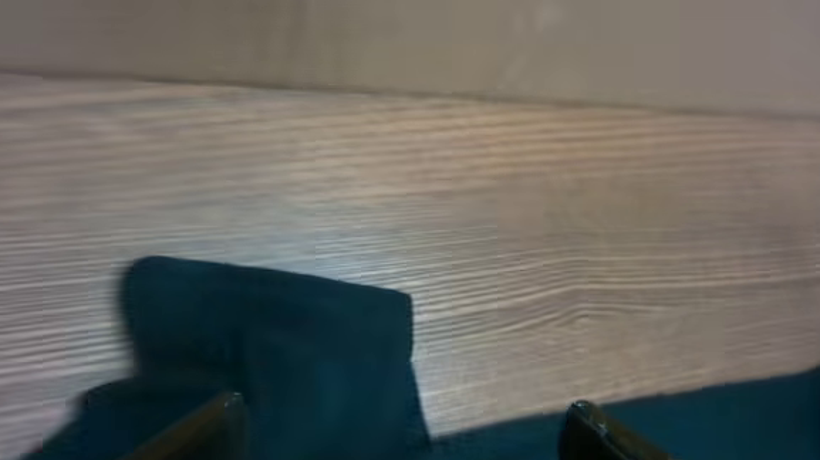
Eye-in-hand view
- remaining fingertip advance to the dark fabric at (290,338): 12.0 centimeters
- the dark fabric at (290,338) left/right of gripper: left
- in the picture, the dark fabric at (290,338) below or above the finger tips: above
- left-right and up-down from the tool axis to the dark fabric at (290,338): 5.9 centimeters to the left, 6.8 centimeters down
